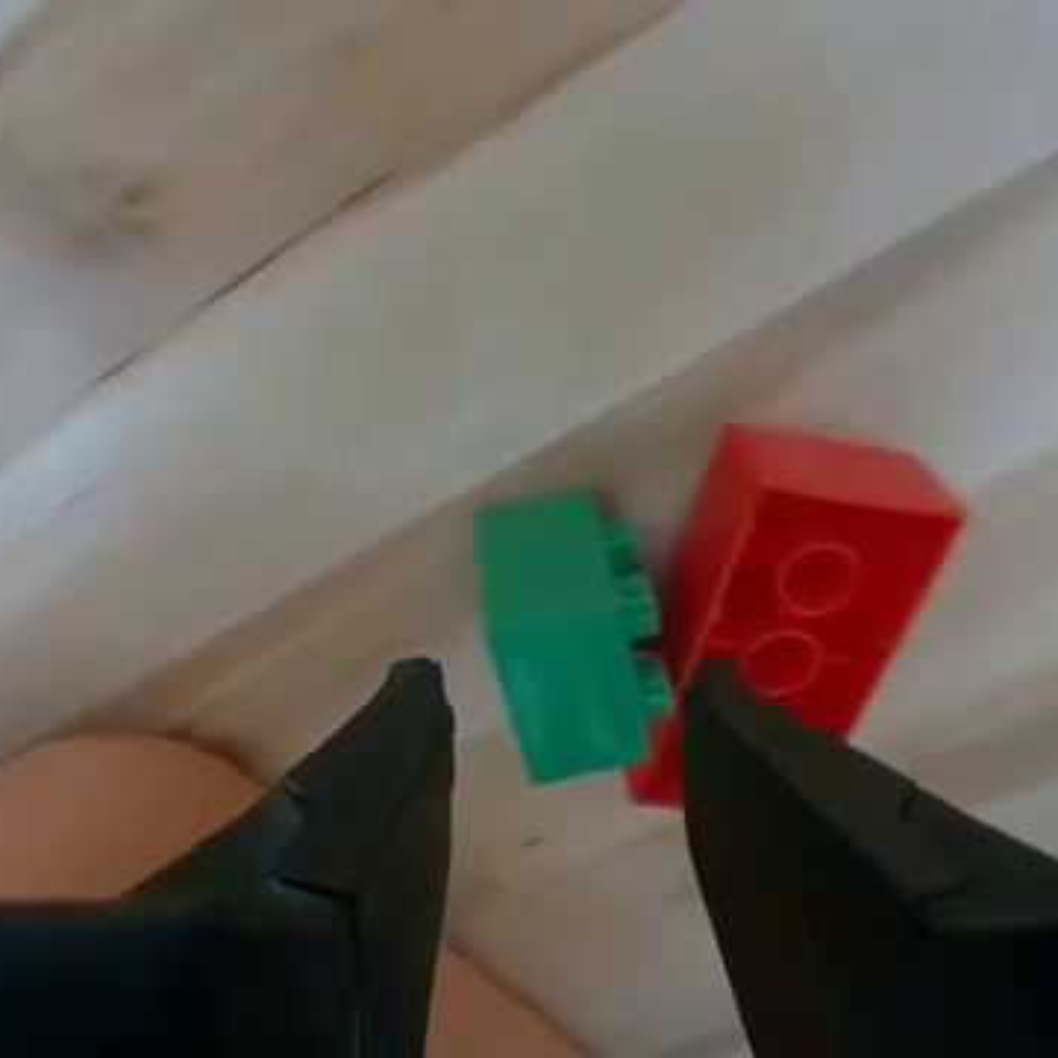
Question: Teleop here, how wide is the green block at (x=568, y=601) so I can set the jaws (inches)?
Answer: 0.9 in

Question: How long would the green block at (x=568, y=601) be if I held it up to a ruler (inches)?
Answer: 1.6 in

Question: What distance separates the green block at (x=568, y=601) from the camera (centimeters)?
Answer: 13.2 cm

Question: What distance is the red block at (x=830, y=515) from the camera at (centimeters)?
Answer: 13.3 cm

